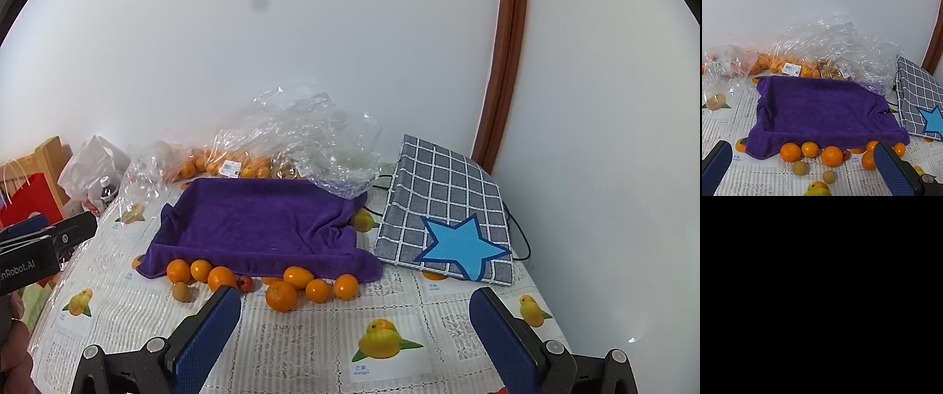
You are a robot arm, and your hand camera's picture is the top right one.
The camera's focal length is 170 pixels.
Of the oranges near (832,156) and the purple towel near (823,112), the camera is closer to the oranges.
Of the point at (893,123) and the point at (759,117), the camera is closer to the point at (759,117).
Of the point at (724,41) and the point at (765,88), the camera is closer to the point at (765,88).
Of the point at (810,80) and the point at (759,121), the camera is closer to the point at (759,121).
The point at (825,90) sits 51.2 centimetres from the camera.
